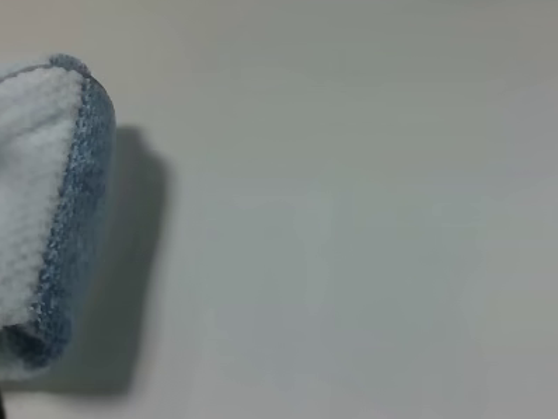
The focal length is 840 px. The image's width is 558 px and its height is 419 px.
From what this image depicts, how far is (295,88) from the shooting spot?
570 millimetres

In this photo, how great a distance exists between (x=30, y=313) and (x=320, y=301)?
149mm

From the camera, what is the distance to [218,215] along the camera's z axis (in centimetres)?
49.2

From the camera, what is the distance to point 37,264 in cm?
39.5

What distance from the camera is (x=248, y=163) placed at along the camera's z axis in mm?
521

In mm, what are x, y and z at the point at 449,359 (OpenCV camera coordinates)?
(86, 76, 425)

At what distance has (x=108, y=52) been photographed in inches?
23.58

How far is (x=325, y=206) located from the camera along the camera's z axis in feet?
1.629

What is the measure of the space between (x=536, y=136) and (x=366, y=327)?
0.613 ft

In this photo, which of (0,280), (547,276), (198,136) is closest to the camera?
(0,280)

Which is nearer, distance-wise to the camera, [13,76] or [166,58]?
[13,76]

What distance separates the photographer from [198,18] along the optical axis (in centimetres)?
62.7

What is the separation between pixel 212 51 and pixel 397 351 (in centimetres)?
27.3

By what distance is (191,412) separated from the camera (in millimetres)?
408

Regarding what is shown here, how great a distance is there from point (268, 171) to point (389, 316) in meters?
0.126

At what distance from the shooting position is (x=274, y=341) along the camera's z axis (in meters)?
0.433

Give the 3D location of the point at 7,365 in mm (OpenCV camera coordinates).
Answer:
(-128, 73, 404)

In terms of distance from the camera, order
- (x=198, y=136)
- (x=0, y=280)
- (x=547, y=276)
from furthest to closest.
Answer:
1. (x=198, y=136)
2. (x=547, y=276)
3. (x=0, y=280)

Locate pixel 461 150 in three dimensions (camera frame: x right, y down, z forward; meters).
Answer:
(0.115, -0.037, 0.528)

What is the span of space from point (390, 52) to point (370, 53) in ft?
0.046

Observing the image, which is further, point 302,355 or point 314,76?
point 314,76

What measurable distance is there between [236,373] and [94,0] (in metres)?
0.347
